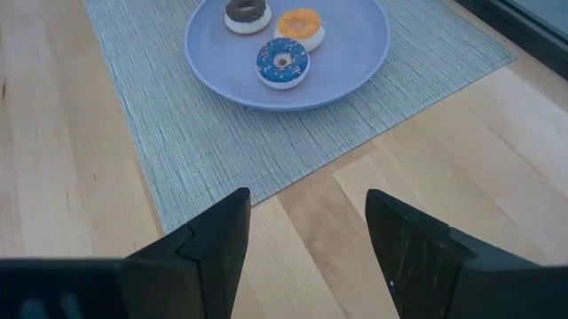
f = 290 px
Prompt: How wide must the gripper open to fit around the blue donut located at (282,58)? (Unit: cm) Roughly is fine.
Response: 5 centimetres.

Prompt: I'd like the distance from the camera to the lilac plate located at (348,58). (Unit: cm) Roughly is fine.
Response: 29 centimetres.

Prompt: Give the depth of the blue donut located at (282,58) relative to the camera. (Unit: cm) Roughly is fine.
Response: 27 centimetres.

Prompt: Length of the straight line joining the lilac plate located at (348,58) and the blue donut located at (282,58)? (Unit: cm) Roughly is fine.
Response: 7 centimetres.

